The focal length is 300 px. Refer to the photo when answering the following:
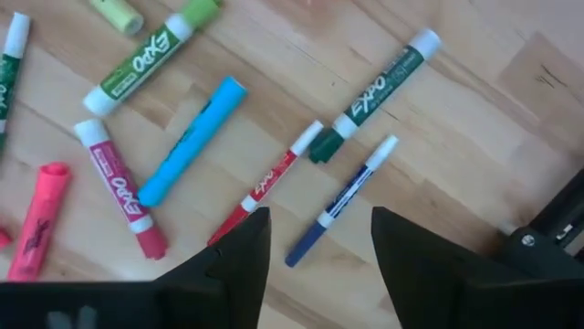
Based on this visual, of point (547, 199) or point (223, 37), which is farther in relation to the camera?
point (547, 199)

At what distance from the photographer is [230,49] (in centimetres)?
21.6

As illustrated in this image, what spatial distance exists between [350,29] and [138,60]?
0.495ft

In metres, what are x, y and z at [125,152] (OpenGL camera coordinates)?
(-0.133, 0.011, -0.234)

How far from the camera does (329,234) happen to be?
0.815 ft

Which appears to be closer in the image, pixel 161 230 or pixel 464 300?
pixel 464 300

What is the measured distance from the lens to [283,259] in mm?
254

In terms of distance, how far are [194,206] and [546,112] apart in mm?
285

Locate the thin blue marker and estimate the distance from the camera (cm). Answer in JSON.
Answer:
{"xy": [342, 201], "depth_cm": 23.3}

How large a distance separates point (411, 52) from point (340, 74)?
5.0 centimetres

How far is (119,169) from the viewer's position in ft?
0.738

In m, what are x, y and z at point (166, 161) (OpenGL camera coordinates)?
(-0.095, 0.004, -0.222)

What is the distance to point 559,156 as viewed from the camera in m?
0.232

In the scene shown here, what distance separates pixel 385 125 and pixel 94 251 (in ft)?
0.876

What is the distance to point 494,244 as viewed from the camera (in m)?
0.249

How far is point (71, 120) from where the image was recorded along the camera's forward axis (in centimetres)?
22.8

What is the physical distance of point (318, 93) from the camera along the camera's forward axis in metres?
0.223

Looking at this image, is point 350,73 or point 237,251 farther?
point 350,73
